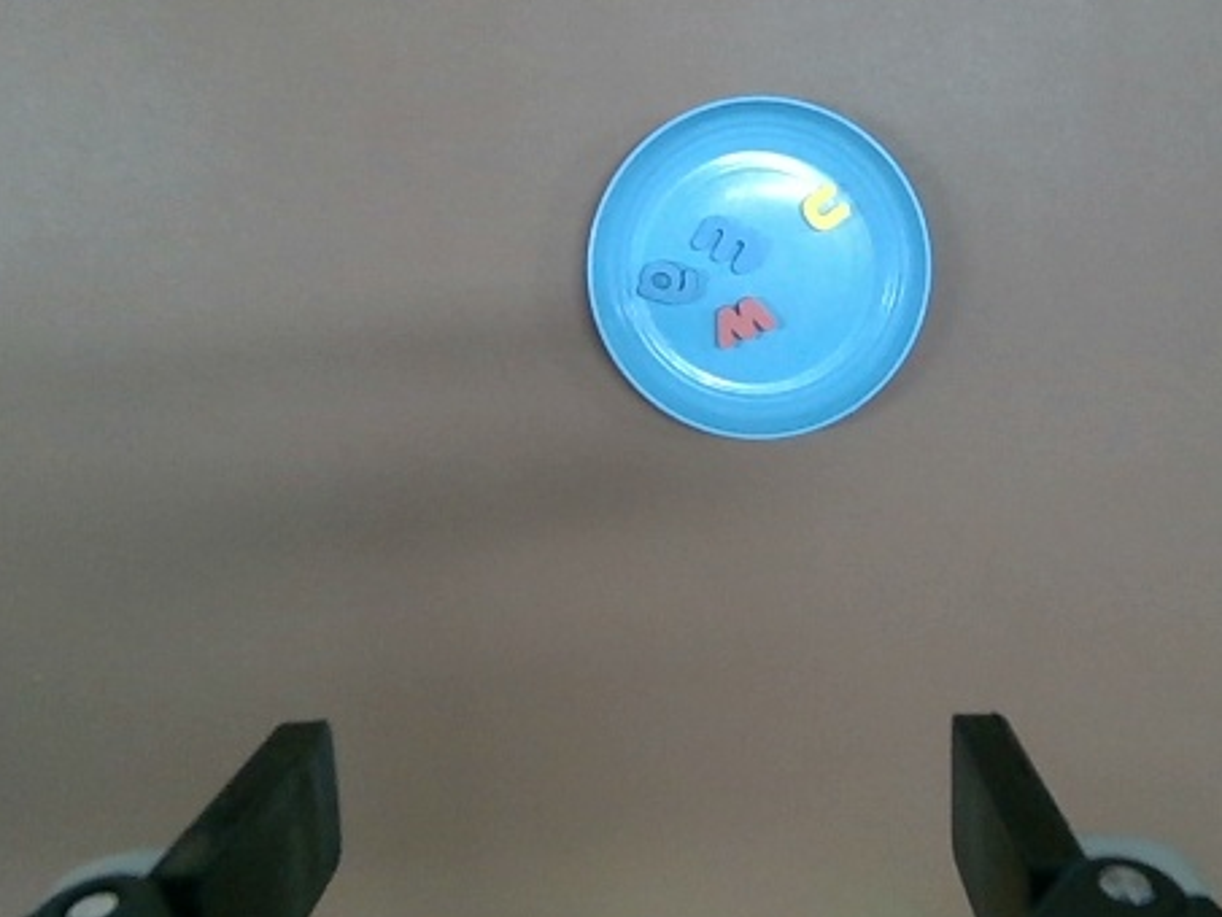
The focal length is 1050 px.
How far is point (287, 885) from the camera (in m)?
0.13
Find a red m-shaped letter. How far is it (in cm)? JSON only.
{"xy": [748, 319], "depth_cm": 62.0}
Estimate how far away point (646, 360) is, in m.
0.62
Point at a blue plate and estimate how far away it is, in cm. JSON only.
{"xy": [759, 246], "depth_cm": 61.3}
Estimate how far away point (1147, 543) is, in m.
0.64
